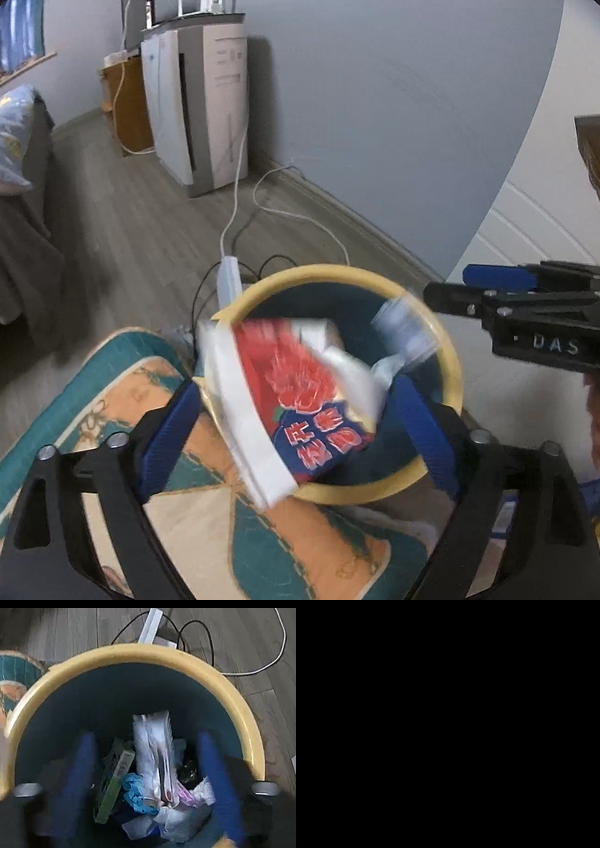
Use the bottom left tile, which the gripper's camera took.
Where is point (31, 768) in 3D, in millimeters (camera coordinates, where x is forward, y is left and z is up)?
(289, 129, -50)

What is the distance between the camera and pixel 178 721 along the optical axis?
1.274 feet

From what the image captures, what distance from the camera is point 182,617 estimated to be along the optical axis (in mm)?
623

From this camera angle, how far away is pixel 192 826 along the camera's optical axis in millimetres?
378

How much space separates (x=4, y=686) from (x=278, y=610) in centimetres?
61.3

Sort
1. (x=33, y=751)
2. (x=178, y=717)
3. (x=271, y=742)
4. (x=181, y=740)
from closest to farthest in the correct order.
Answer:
(x=33, y=751) < (x=178, y=717) < (x=181, y=740) < (x=271, y=742)

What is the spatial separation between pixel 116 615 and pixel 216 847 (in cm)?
61.0

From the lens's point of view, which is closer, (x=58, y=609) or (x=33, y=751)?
(x=33, y=751)

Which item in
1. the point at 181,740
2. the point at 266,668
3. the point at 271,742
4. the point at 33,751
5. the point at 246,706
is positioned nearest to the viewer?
the point at 246,706

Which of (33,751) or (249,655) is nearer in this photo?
(33,751)

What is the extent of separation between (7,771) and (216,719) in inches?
8.83

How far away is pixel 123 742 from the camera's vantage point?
42.8cm

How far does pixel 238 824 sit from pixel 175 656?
0.743 ft

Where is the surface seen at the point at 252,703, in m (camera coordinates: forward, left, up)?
(0.519, -0.206, 0.044)

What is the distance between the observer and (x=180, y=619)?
621mm

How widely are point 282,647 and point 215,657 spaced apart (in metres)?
0.159

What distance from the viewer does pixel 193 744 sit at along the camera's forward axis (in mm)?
416

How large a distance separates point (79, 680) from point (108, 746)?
176 mm

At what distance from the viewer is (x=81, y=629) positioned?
66.2 centimetres

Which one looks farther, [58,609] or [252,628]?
[58,609]

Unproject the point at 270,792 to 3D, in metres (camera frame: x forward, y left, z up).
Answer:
(0.084, -0.040, -0.023)

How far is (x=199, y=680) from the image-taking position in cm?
27.3

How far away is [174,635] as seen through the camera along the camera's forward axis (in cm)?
58.6
